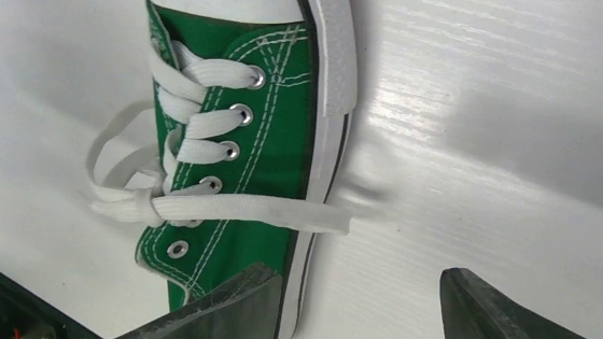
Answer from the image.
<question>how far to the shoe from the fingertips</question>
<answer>9.4 cm</answer>
